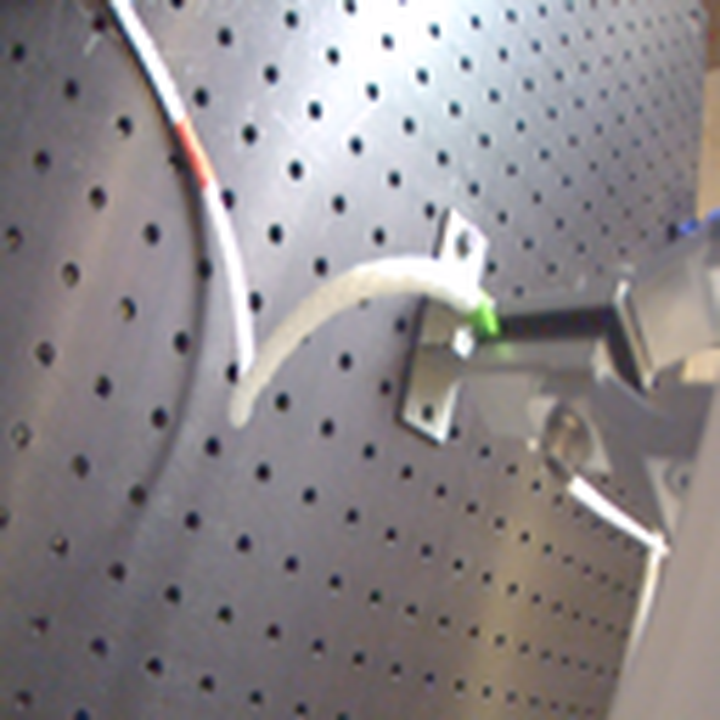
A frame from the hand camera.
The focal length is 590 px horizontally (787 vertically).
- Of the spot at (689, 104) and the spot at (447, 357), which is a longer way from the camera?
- It's the spot at (689, 104).
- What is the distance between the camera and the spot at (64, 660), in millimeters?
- 200 mm or so.
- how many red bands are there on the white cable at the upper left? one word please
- one
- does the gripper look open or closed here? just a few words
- can't tell from this view
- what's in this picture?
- a blurry, tilted view of a metal surface full of small holes, with a white cable, a curved off-white tube and some metal hardware attached to it.
